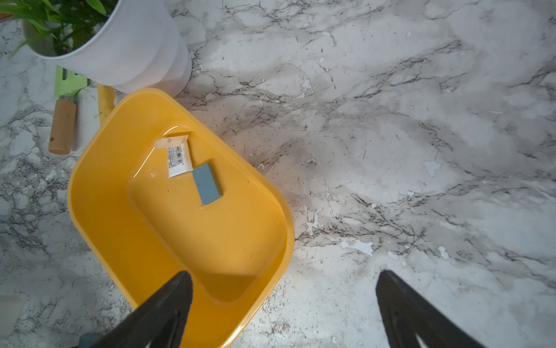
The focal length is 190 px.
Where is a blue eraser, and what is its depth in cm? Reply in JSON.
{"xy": [207, 185], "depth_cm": 24.1}
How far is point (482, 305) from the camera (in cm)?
18.2
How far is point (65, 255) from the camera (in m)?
0.286
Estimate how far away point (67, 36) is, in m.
0.180
